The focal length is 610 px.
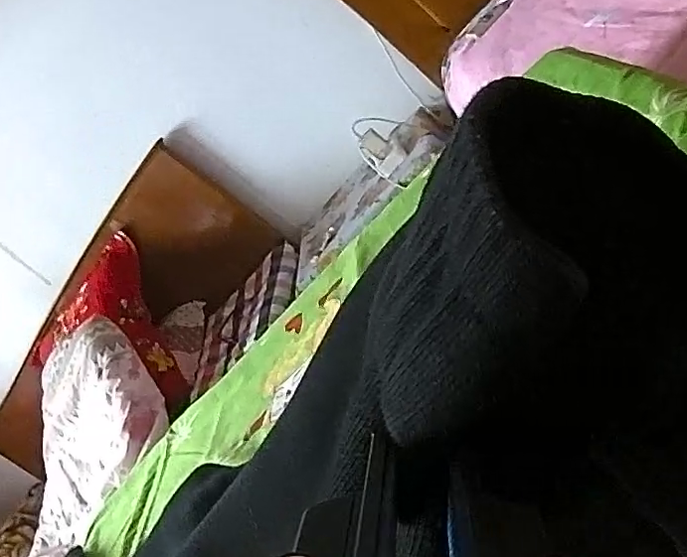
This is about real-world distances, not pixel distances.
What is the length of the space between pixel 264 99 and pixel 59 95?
623 mm

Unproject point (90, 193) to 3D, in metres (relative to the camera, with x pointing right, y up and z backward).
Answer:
(-0.769, 0.262, -1.739)

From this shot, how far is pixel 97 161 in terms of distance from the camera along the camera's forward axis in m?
1.70

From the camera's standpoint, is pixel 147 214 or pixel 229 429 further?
pixel 147 214

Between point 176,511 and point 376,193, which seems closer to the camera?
point 176,511

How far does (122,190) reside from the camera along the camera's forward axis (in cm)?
173.0

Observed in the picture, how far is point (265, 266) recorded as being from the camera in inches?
66.41

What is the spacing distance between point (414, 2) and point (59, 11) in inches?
39.31

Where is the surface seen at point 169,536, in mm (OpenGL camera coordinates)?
(-120, -169, -371)

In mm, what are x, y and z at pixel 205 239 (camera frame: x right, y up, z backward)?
(-404, 114, -1758)

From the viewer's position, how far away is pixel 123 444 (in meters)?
1.29

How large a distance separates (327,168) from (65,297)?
94.5 cm

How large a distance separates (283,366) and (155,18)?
1.37 meters

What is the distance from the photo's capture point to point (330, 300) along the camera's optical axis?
1.697 feet

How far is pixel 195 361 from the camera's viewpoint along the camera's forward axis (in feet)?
5.26

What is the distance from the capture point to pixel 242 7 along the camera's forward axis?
1520 mm

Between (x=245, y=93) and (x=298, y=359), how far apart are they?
50.85 inches

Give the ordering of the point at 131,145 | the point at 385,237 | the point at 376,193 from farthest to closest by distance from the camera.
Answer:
the point at 131,145
the point at 376,193
the point at 385,237

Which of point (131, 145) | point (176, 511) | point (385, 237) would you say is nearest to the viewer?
point (176, 511)

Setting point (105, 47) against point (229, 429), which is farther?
point (105, 47)

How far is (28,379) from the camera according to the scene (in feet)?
6.47

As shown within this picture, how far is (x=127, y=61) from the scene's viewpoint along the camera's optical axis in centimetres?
157.5

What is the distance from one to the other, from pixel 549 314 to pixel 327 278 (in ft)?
1.53
